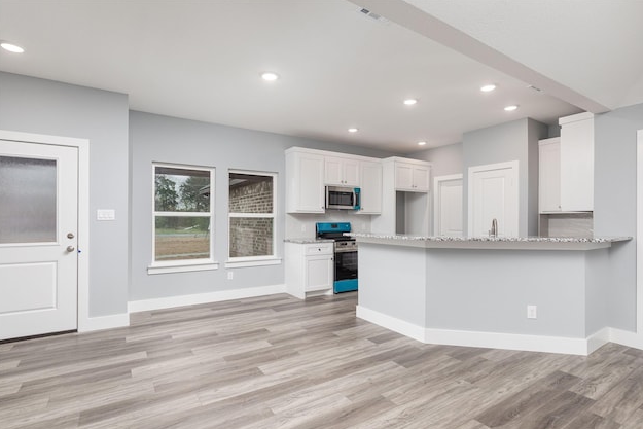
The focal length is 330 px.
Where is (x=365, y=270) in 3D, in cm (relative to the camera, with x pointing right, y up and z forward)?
(54, -67, 402)

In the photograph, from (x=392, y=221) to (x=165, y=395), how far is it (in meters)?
4.59

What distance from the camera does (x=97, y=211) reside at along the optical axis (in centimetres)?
366

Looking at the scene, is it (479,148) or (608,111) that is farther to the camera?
(479,148)

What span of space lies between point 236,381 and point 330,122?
11.9 feet

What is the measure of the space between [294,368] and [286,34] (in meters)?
2.61

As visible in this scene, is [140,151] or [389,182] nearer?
[140,151]

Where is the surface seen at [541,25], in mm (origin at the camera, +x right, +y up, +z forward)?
(1366, 1173, 2069)

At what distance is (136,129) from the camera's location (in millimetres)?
4367

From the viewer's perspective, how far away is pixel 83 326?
3.57 meters

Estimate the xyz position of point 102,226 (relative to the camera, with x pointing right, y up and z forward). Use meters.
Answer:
(-2.41, -0.14, 3.68)

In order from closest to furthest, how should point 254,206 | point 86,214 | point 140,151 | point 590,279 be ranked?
1. point 590,279
2. point 86,214
3. point 140,151
4. point 254,206

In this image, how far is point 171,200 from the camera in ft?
15.5

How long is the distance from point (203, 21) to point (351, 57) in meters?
1.22

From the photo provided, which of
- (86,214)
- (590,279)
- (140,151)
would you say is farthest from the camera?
(140,151)

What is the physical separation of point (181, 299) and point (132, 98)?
264 cm

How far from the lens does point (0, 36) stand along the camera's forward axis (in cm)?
262

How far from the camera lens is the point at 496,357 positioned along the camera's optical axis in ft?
9.33

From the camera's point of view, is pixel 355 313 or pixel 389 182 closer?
pixel 355 313

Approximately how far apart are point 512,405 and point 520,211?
10.2ft

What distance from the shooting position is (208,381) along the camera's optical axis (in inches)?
97.1

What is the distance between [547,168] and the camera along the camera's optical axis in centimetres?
454

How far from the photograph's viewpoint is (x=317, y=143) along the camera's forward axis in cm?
592
